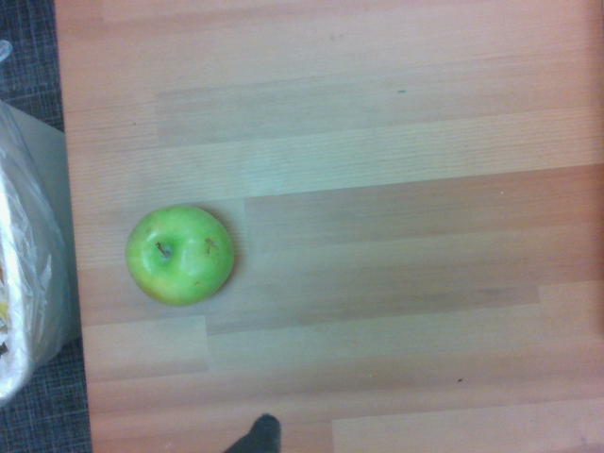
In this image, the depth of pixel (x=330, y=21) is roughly 42.0 centimetres.
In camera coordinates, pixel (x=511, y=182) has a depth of 41.4 centimetres.
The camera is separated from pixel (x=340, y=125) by 41.8 centimetres.
